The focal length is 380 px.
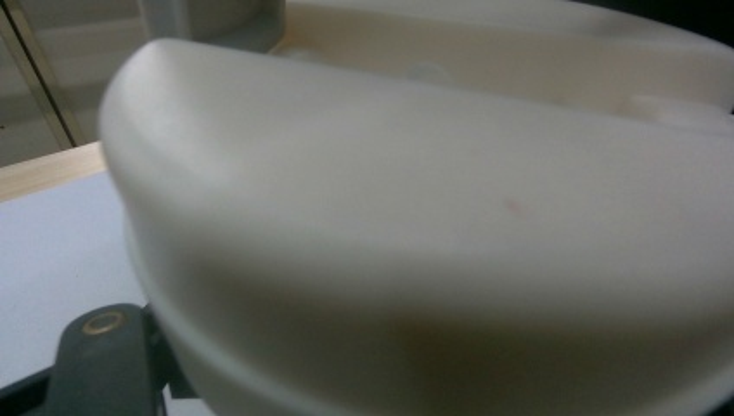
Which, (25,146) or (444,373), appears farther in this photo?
(25,146)

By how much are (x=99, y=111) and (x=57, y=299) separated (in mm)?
1303

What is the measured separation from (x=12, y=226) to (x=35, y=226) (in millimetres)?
11

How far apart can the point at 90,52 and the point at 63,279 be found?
4.169ft

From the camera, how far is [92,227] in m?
0.200

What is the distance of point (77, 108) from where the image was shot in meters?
1.141

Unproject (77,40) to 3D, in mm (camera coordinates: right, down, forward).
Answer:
(-840, -485, 1079)

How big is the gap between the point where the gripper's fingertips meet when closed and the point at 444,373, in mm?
59

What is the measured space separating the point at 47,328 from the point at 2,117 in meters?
1.265

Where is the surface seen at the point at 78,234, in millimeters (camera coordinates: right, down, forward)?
(-151, 14, 195)

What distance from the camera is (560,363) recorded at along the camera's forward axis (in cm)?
6.0

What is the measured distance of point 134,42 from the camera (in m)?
1.188

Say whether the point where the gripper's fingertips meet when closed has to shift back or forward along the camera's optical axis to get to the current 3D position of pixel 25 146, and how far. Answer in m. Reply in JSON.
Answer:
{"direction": "forward", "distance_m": 0.969}

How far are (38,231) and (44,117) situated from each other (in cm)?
121.1

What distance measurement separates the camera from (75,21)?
1.060m

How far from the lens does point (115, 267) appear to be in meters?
0.177

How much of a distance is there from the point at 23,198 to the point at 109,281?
0.105 metres

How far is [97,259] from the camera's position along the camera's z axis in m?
0.181

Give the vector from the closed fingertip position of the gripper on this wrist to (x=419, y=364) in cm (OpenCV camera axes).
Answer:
(-0.2, 1.6, -5.6)

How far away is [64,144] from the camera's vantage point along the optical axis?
1153 mm

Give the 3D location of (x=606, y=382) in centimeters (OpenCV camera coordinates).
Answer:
(3.9, 2.8, 6.1)

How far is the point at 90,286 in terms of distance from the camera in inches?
6.58

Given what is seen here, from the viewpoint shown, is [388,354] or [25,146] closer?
[388,354]
